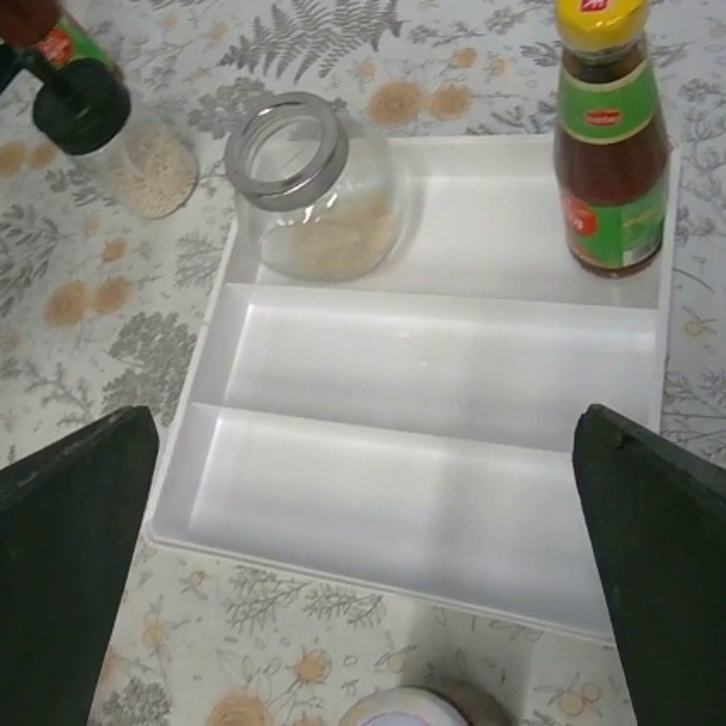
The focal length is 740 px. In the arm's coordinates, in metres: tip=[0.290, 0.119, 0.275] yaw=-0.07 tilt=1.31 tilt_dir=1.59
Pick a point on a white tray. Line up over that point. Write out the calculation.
White tray: at (421, 351)
Going straight down, the gripper lands at: (539, 560)
Error right in the image ≈ -0.059 m
Error up in the image ≈ 0.123 m
Image right, in the arm's axes = (cos(yaw), sin(yaw)) = (cos(-0.07), sin(-0.07)) = (0.998, -0.070)
Image up, in the arm's axes = (-sin(yaw), cos(yaw)) = (0.070, 0.998)
Move = error right * image right + error up * image up = -0.059 * (0.998, -0.070) + 0.123 * (0.070, 0.998) = (-0.050, 0.127) m
New position = tip + move = (0.290, 0.119) + (-0.050, 0.127) = (0.240, 0.246) m
Distance to move = sqrt((-0.050)^2 + 0.127^2) = 0.136 m
Lined up before the move (within 0.02 m)? 0.136 >= 0.02, so no
